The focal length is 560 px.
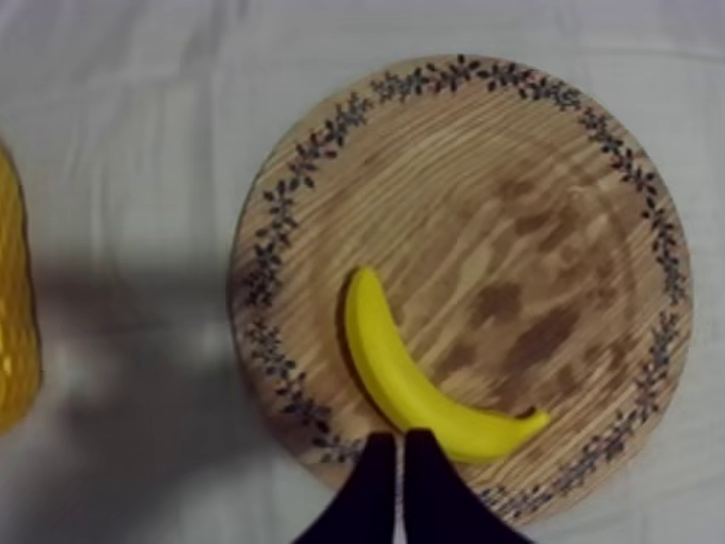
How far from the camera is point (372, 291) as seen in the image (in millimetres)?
344

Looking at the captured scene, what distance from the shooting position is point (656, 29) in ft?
1.31

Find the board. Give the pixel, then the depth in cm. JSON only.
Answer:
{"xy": [510, 217], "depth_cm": 36.8}

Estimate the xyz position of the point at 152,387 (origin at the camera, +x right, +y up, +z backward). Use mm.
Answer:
(-140, -76, -349)

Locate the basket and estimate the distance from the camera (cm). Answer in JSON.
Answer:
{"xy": [2, 333], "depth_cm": 26.3}

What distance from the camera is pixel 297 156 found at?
1.198 ft

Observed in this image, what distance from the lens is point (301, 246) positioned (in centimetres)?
36.2

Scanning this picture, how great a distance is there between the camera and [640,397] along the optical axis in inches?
13.54

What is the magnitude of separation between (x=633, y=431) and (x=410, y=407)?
160 mm

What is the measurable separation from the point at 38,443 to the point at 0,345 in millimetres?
119

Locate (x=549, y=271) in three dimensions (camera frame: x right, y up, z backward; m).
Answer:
(0.125, 0.001, -0.363)

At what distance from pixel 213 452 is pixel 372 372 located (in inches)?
4.77

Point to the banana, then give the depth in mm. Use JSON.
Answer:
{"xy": [401, 378], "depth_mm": 326}

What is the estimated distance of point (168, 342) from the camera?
1.162 feet

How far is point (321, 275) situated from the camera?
1.182ft

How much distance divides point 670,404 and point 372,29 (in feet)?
1.17

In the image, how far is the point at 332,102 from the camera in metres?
0.37
